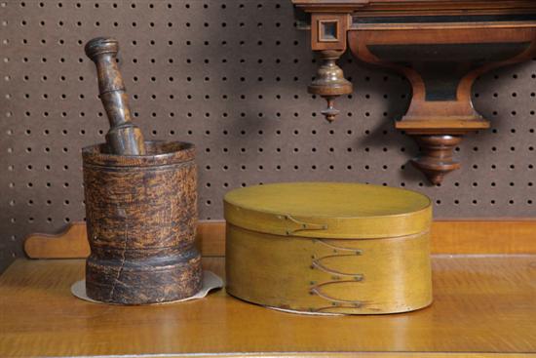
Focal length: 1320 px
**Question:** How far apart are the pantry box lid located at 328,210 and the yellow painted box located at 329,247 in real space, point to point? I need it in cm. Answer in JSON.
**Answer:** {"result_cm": 6.6}

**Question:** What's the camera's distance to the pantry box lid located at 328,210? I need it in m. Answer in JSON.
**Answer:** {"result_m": 1.846}

